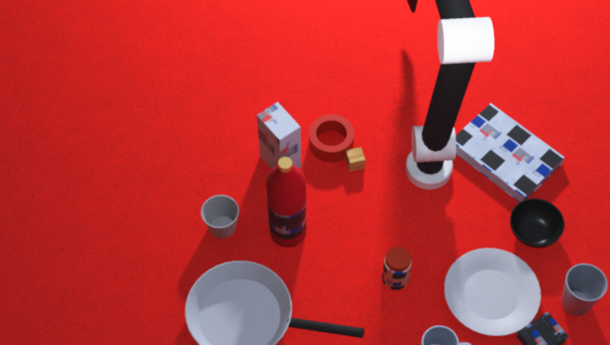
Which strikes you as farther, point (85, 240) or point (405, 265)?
point (85, 240)

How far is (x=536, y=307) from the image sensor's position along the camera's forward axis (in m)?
2.399

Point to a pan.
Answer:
[246,307]

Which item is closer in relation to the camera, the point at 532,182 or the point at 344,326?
the point at 344,326

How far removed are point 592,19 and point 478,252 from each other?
2.637 ft

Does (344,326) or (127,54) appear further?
(127,54)

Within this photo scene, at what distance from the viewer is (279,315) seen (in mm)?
2413

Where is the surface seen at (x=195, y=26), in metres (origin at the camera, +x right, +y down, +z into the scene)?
(-0.296, -0.392, 2.853)

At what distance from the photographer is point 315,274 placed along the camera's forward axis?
2470mm

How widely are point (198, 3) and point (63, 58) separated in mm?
393

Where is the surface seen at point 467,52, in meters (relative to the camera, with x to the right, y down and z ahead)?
(0.306, -0.227, 2.000)

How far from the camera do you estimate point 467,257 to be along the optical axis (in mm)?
2469

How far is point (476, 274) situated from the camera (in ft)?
8.086

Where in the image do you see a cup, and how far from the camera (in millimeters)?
(583, 288), 2424 millimeters

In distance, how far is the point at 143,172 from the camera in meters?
2.617

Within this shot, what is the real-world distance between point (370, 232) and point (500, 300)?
342mm

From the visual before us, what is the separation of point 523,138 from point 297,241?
0.624 meters

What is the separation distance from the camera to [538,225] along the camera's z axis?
253.0 cm

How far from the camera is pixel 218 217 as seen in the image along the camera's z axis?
2.546 m
